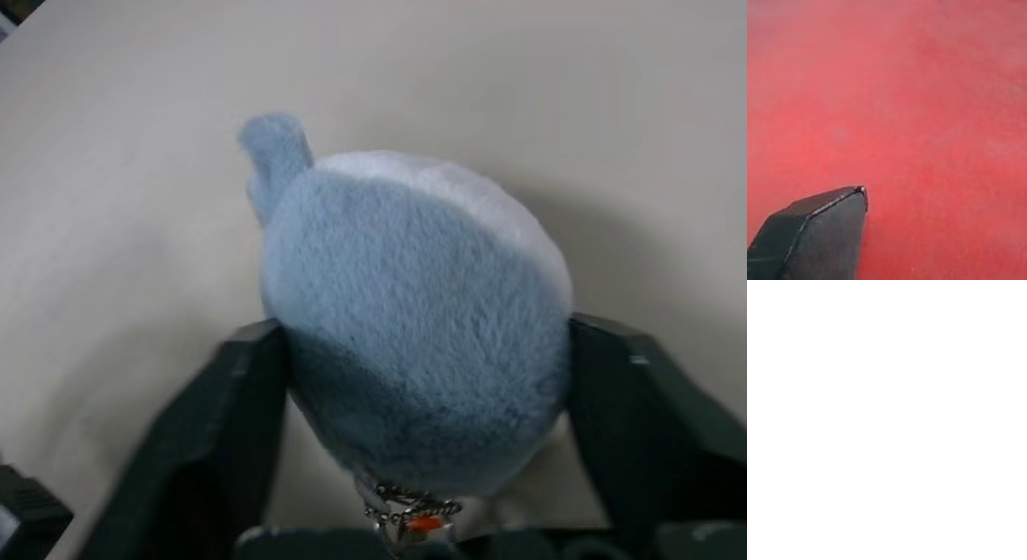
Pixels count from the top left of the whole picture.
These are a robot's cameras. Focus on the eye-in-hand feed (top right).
<question>Which is the more distant of pixel (900, 268) and pixel (773, 270)?</question>
<answer>pixel (900, 268)</answer>
<question>what is distance between pixel (936, 47) and pixel (900, 268)
A rough figure will do.</question>
<answer>approx. 66 mm</answer>
<question>Pixel (948, 177) to pixel (1020, 78), how far? A rough figure will do.</question>
<answer>approx. 35 mm</answer>
